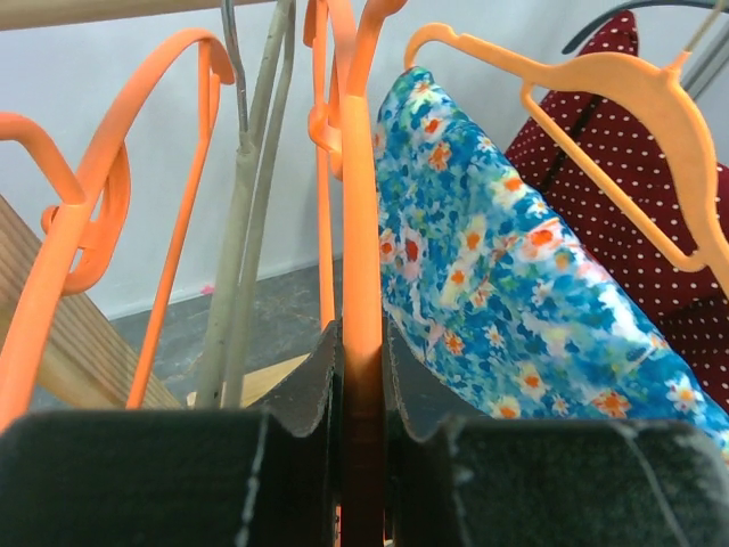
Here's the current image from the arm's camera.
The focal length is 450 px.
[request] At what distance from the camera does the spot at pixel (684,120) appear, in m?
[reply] 0.204m
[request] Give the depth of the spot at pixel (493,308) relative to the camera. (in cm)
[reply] 34.8cm
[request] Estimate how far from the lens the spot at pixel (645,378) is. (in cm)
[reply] 25.8cm
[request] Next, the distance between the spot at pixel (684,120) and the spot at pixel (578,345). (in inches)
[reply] 5.6in
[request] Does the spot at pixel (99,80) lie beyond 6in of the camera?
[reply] yes
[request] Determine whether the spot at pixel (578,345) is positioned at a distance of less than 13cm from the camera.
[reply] no
